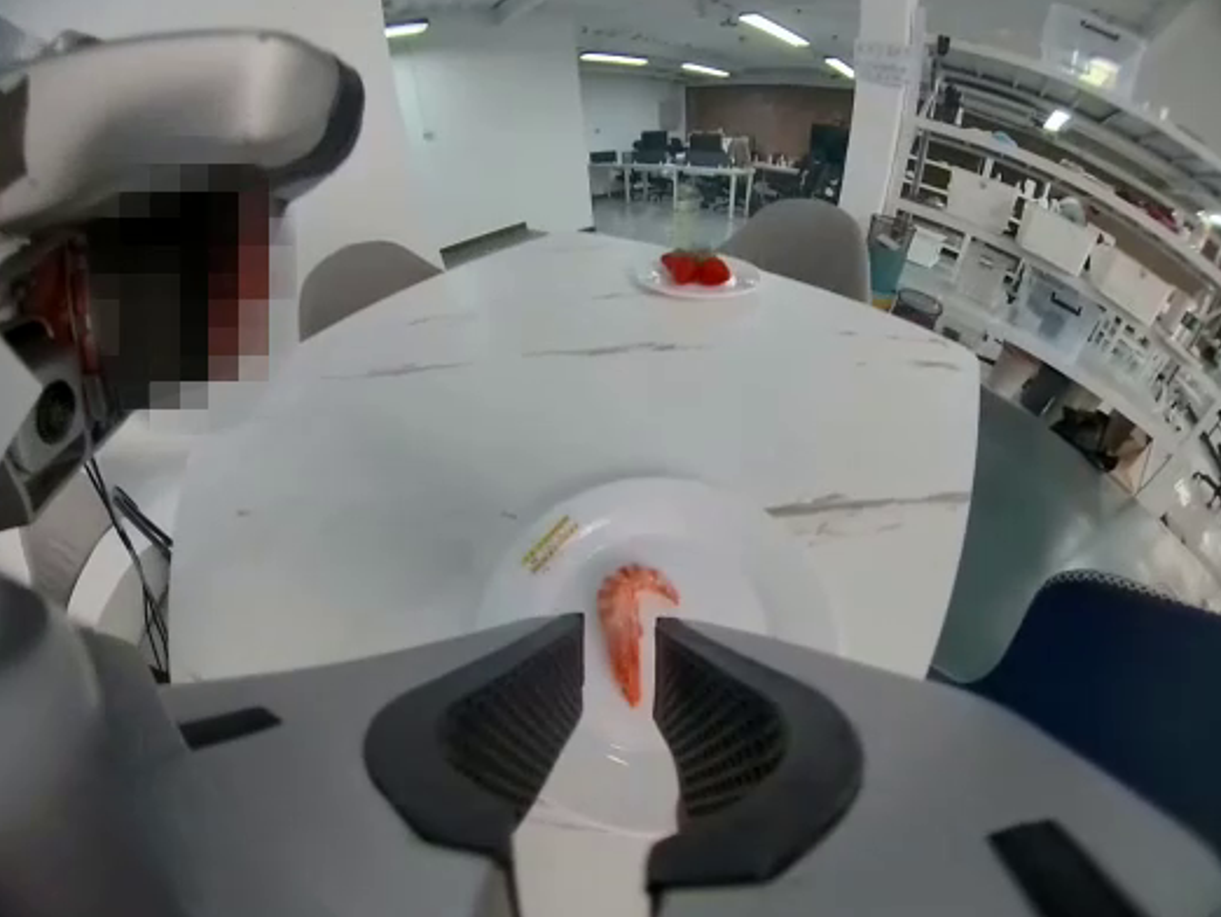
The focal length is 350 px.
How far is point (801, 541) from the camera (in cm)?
16.2
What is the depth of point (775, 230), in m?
0.65
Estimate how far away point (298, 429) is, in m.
0.26
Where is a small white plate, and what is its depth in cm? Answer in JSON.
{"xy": [752, 560], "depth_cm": 15.7}
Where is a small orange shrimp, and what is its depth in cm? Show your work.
Position in the image: (625, 621)
Endpoints: (610, 668), (650, 566)
Size in the image = sqrt((650 - 610)^2 + (668 - 566)^2) = 110 px
Real size: about 4.8 cm
Distance from the camera = focal length * real size / size in the image = 350 * 4.8 / 110 = 15.3 cm
